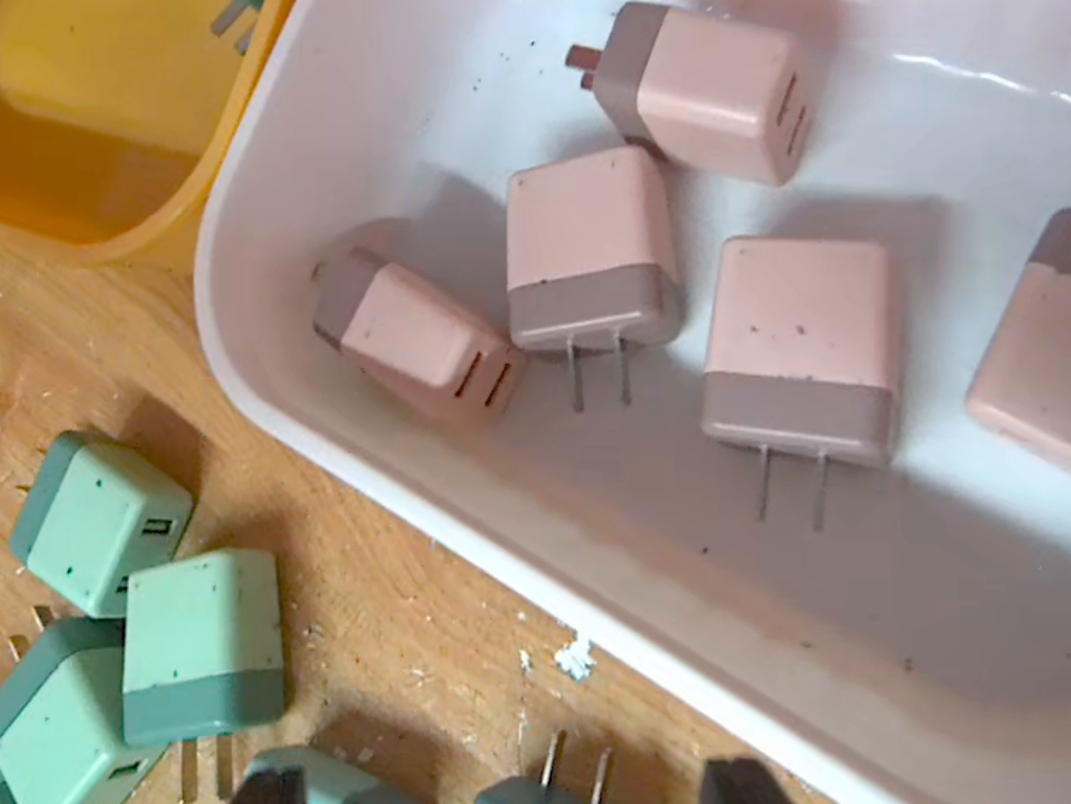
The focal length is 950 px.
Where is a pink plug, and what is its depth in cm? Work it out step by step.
Pixel: (392, 320)
Endpoints: (379, 381), (443, 291)
Apparent size = √((443 − 379)² + (381 − 291)²) = 110 px
Actual size ≈ 2.7 cm
Distance = focal length × actual size ÷ apparent size = 950 × 2.7 ÷ 110 = 23.3 cm
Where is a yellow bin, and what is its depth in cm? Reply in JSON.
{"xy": [6, 72], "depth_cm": 41.5}
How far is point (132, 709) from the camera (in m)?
0.272
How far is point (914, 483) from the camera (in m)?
0.221
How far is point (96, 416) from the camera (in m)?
0.344
